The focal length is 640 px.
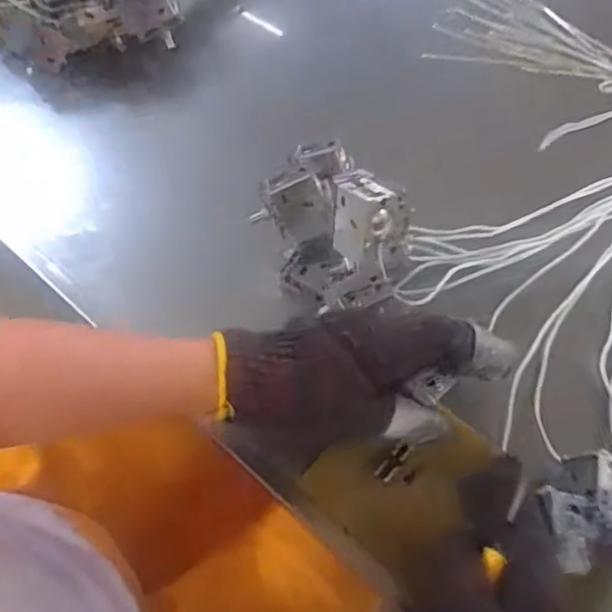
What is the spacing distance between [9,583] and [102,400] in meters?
0.123

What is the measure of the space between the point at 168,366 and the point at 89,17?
1.225 feet

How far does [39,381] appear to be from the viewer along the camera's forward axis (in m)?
0.330

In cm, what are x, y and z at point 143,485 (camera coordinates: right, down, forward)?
(-12.9, 14.4, 52.1)

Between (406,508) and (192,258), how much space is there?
0.489 meters

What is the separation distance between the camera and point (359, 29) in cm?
66.4

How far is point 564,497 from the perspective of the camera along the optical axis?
0.344 metres

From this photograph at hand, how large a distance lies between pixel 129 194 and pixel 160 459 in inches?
14.11

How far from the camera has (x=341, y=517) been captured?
1.281ft

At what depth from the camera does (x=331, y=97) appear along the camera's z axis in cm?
70.4

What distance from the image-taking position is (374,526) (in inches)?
15.29

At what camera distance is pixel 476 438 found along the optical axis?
409mm

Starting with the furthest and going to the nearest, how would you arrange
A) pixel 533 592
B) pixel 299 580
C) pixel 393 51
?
pixel 393 51 → pixel 299 580 → pixel 533 592

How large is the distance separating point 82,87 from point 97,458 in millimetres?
325

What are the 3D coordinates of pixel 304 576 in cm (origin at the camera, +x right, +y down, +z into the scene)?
(-0.1, 21.6, 51.4)

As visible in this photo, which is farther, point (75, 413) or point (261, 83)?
point (261, 83)

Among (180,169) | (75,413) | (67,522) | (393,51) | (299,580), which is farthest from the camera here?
(180,169)

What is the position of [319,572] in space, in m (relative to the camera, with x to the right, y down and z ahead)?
(0.012, 0.214, 0.516)

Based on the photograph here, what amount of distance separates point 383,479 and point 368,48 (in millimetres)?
475

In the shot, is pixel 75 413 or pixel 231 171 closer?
pixel 75 413

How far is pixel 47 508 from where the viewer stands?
0.457 m

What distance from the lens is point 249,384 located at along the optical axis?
1.228 ft

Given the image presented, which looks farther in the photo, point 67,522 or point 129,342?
point 67,522
